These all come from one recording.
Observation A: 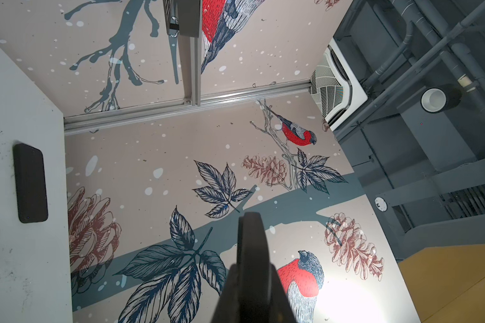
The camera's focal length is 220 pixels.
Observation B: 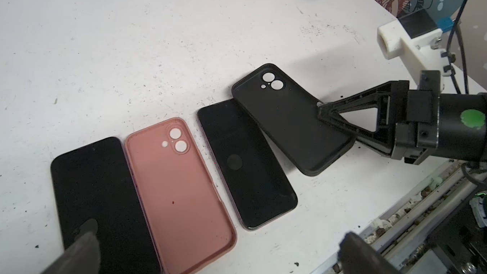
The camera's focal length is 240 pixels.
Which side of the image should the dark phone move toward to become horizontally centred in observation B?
Right
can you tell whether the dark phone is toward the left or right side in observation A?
Left
